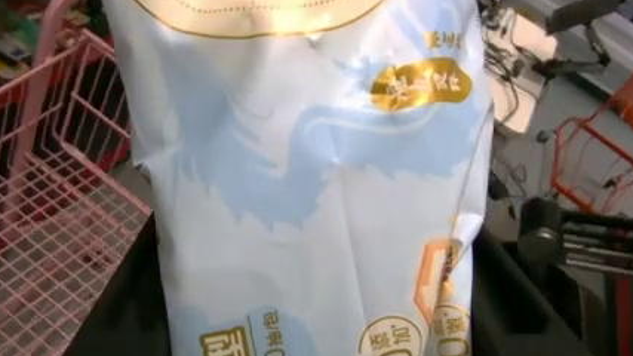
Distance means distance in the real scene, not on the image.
From the spot at pixel (509,184) to the spot at pixel (501,30) it is 1.21 metres.
The camera is separated from the spot at pixel (509,184) by 2.66 metres.
From the lens, the spot at pixel (507,85) is about 1.43 metres away.
Between the spot at pixel (621,306) and the spot at pixel (507,85), the distance is 1.53 metres.
Relative to the camera, the spot at pixel (501,30) sits at a depth of 1.64 metres.
